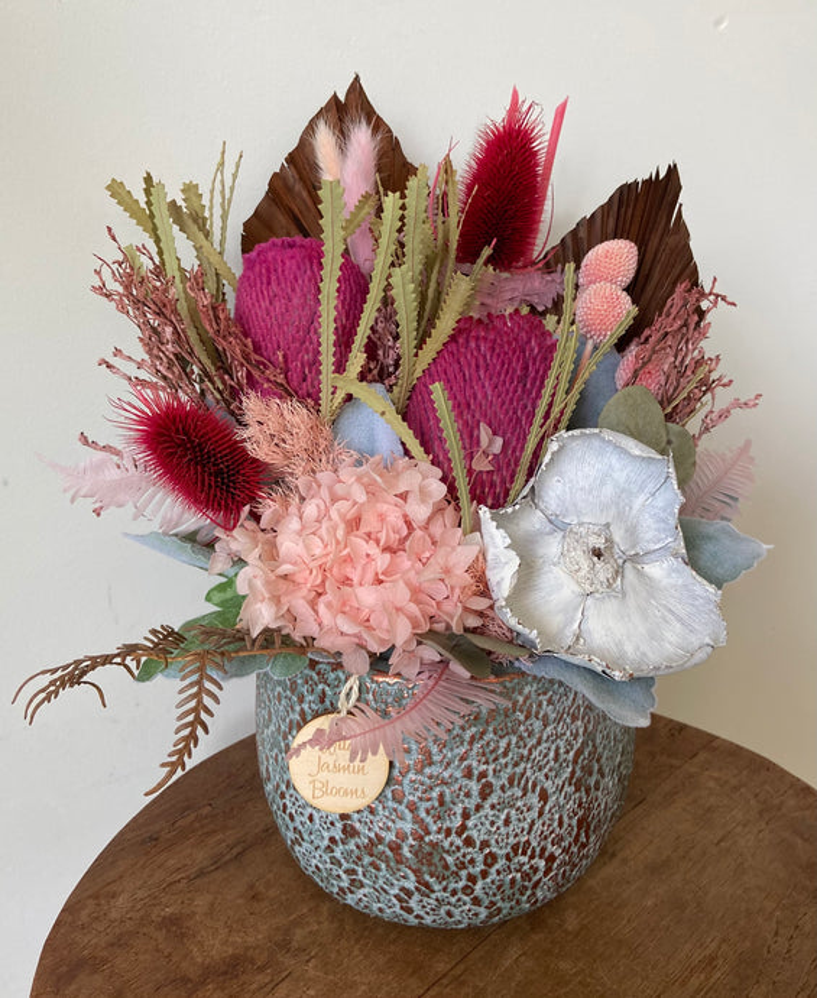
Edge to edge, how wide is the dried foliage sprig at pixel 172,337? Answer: 53 mm.
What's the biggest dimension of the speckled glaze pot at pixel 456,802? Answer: 156 mm.
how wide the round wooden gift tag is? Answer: 42 mm.
